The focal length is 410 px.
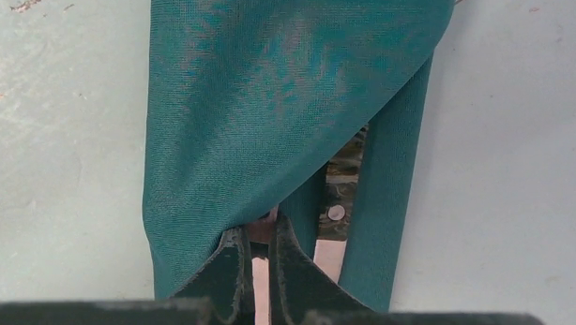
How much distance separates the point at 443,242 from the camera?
18.1 cm

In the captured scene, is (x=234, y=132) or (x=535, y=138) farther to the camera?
(x=535, y=138)

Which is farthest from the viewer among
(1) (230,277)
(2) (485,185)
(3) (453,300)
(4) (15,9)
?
(3) (453,300)

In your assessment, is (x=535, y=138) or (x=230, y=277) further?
(x=535, y=138)

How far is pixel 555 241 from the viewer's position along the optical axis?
188mm

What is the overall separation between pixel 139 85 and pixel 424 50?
3.76 inches

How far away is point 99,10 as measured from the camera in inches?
5.12

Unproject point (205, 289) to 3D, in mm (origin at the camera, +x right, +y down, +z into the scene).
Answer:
(-17, 26, 80)

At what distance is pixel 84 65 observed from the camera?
13.6 centimetres

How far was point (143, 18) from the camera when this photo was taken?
133 mm

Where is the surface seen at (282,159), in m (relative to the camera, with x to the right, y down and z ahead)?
(-0.002, -0.001, 0.126)

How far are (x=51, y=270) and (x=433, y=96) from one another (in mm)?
170

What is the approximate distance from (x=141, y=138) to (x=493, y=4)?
0.133 meters

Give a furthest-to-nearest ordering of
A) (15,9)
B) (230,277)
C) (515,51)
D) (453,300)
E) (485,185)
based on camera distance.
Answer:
(453,300)
(485,185)
(515,51)
(15,9)
(230,277)

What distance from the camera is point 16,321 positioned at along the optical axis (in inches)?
1.20

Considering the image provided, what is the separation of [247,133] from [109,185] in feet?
0.214

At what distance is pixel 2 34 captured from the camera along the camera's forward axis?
0.423ft

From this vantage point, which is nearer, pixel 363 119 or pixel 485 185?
pixel 363 119

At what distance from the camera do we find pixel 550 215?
0.598 ft

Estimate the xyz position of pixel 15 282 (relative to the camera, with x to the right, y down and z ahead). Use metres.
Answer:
(-0.117, 0.052, 0.164)

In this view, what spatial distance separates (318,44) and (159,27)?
0.049m

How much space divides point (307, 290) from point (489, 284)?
0.148 m

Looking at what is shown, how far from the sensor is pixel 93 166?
14.9 centimetres
